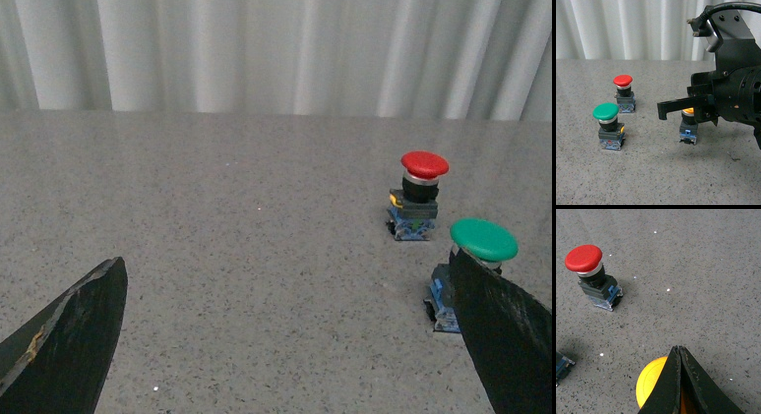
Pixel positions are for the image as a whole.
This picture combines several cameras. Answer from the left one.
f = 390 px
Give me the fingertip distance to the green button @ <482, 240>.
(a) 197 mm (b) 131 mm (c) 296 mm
a
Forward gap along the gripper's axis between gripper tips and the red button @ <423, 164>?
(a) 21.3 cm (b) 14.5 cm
a
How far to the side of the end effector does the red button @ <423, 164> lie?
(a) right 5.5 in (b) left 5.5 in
a
